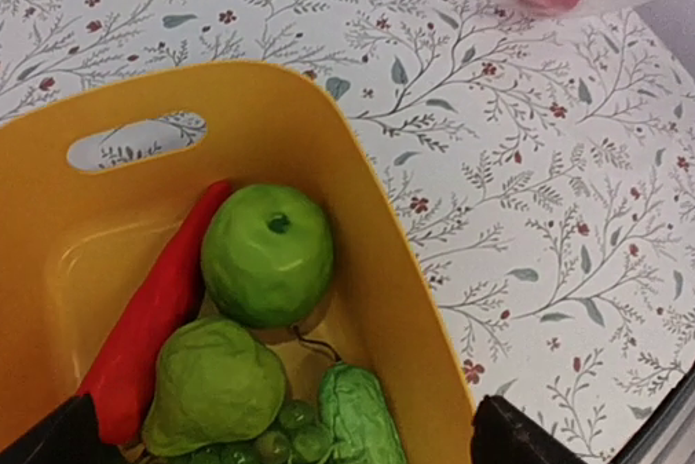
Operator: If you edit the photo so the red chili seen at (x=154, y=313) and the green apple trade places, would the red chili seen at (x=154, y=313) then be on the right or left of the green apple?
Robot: right
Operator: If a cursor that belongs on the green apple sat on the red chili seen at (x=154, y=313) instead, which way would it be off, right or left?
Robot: left
